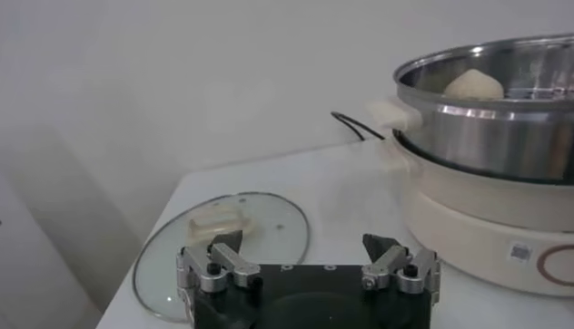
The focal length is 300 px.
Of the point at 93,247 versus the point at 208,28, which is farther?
the point at 93,247

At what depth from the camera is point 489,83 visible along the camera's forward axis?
399 millimetres

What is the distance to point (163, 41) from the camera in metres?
0.626

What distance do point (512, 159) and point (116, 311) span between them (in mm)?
503

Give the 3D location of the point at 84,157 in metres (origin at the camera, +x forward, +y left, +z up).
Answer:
(0.737, 0.503, 0.018)

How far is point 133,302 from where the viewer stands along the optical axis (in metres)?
0.415

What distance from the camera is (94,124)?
0.700 metres

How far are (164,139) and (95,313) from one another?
0.521 m

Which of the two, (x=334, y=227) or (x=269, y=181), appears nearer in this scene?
(x=334, y=227)

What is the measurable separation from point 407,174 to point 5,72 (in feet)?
2.722

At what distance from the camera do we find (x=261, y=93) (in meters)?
0.682

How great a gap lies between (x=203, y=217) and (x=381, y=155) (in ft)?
0.985

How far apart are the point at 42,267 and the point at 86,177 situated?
22.5cm

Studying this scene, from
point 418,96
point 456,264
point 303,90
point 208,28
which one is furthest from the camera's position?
point 303,90

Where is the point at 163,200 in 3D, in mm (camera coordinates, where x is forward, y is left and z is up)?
(799, 332, -97)

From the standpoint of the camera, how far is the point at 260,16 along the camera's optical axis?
0.610 metres

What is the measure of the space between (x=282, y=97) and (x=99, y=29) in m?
0.404

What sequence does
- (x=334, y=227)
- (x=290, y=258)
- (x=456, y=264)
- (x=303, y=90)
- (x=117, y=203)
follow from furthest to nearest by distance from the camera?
1. (x=117, y=203)
2. (x=303, y=90)
3. (x=334, y=227)
4. (x=290, y=258)
5. (x=456, y=264)

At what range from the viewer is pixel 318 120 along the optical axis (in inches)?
28.10

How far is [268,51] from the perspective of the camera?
64.1cm

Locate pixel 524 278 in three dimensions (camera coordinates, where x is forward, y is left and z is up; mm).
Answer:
(308, -249, -120)

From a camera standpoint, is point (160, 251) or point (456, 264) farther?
point (160, 251)

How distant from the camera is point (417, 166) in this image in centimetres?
34.6
